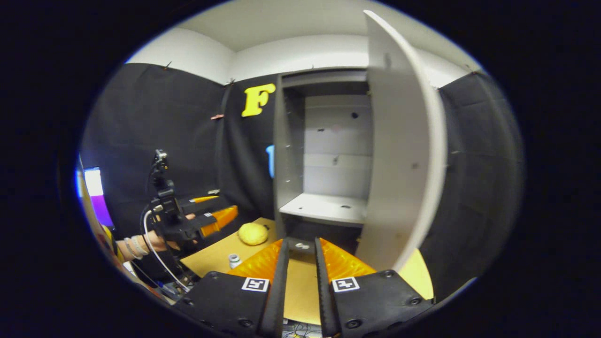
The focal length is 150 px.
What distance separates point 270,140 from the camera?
93.0 cm

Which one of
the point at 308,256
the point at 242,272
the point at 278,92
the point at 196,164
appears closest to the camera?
the point at 242,272

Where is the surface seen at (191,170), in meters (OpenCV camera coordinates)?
(-0.746, -0.016, 0.818)

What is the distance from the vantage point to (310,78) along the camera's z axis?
1.543 feet

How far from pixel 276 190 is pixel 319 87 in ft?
1.619

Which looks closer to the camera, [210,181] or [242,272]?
[242,272]

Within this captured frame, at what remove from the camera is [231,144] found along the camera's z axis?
1001 millimetres

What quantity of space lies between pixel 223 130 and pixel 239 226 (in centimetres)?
87.4

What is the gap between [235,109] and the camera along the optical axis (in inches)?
39.25

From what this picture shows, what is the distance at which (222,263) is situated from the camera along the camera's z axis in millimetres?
532

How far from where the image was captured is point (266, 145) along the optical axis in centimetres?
93.9

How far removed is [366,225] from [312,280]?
1.231 ft

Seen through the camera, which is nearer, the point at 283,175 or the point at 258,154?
the point at 283,175

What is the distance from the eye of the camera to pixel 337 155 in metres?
0.685

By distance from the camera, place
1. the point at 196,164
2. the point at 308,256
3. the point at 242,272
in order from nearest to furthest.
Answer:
the point at 242,272, the point at 308,256, the point at 196,164

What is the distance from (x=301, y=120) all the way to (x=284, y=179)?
34.4 centimetres

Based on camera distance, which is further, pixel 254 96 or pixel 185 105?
pixel 254 96

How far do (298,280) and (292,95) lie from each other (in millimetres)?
905

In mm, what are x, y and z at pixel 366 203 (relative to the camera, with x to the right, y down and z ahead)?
(273, 149, 579)

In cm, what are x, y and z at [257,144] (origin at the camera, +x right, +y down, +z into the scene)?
(-29.7, -21.6, 96.0)

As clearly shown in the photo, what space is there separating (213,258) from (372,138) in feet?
3.378

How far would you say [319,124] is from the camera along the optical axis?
0.702 meters

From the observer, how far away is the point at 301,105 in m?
0.672
